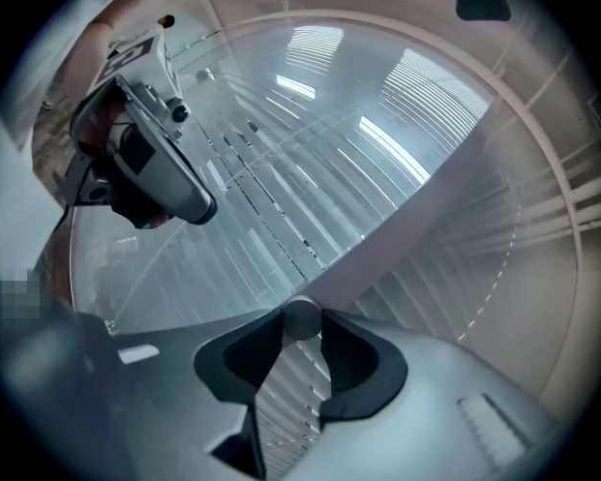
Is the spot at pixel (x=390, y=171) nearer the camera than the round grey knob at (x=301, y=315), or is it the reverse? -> the round grey knob at (x=301, y=315)
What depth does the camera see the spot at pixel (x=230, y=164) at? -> approximately 7.1 in
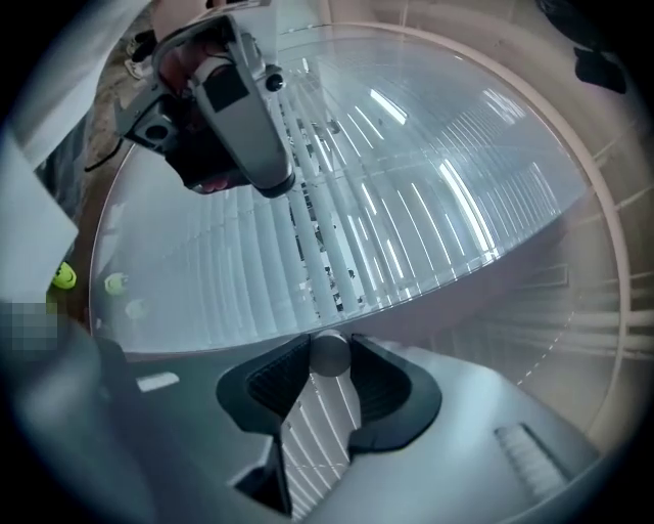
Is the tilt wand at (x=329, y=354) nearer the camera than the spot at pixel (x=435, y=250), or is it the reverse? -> the tilt wand at (x=329, y=354)
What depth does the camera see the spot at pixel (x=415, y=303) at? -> approximately 4.4 in
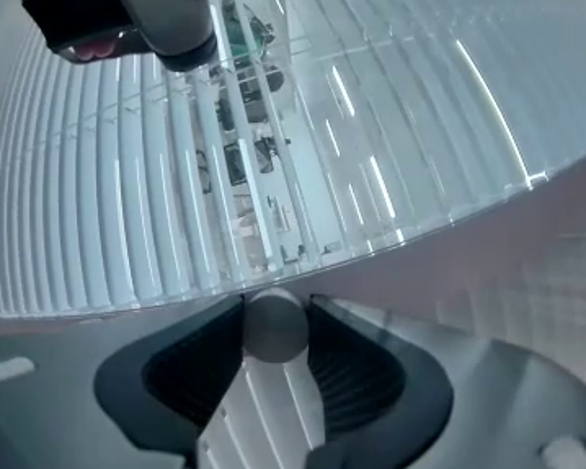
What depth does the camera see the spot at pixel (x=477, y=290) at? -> approximately 5.1 in
